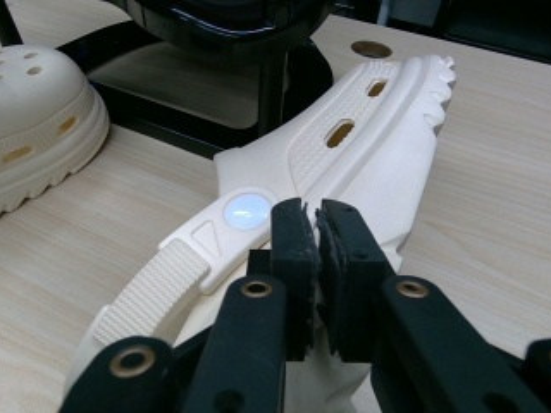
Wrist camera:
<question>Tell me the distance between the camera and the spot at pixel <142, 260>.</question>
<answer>219 millimeters</answer>
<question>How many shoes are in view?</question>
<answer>Two shoes</answer>
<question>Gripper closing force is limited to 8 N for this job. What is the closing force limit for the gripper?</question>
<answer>The closing force limit is 8 N.</answer>
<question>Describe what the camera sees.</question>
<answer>Two off-white clogs are on a pale wooden table, with one partly cut off at the left and the other lying on its side in the middle. A black gripper reaches in from the bottom of the view. Glossy black equipment stands behind the shoes.</answer>
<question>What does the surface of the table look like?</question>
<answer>It has a pale wood grain.</answer>
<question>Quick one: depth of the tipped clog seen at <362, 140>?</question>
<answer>148 millimeters</answer>
